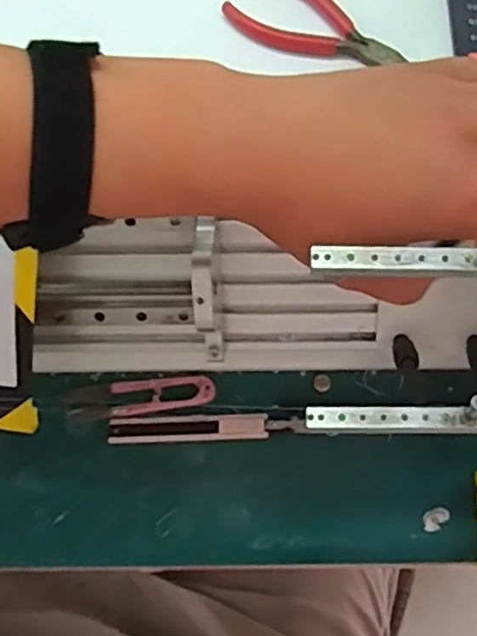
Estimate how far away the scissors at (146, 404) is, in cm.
43.2
